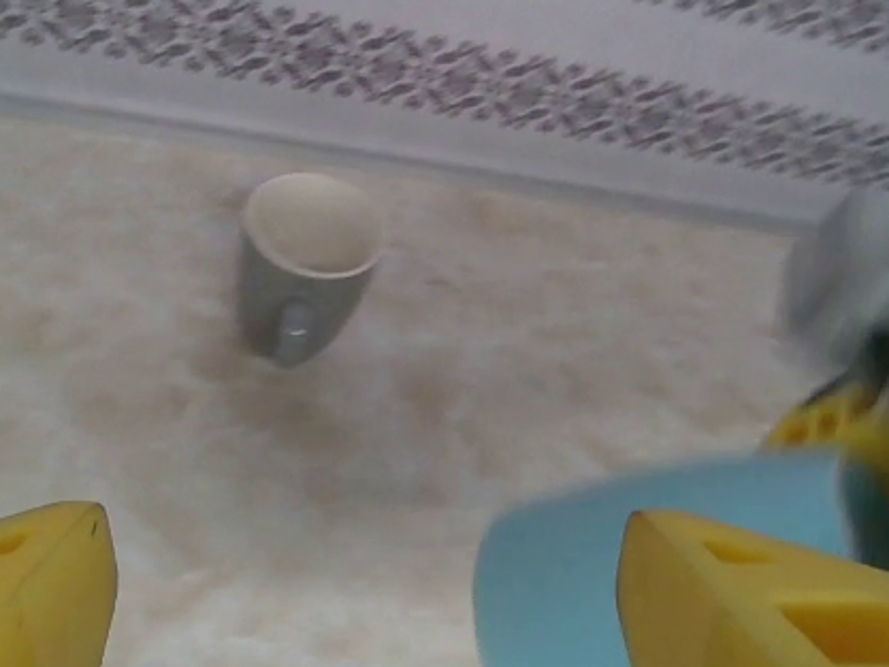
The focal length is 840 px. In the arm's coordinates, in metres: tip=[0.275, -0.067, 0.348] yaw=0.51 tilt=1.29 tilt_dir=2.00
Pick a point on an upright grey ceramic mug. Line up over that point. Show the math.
Upright grey ceramic mug: pixel (308, 246)
Going straight down, the gripper lands: below the image
Gap right in the image: about 0.036 m
Gap up in the image: about 0.317 m
Image right, in the arm's axes = (cos(yaw), sin(yaw)) = (cos(0.51), sin(0.51)) = (0.873, 0.488)
Image up, in the arm's axes = (-sin(yaw), cos(yaw)) = (-0.488, 0.873)
Move = gap right * image right + gap up * image up = 0.036 * (0.873, 0.488) + 0.317 * (-0.488, 0.873) = (-0.123, 0.294) m
New position = tip + move = (0.275, -0.067) + (-0.123, 0.294) = (0.152, 0.227) m
Length of the move = sqrt((-0.123)^2 + 0.294^2) = 0.319 m
Lined up before moving (within 0.02 m)? 0.319 >= 0.02, so no
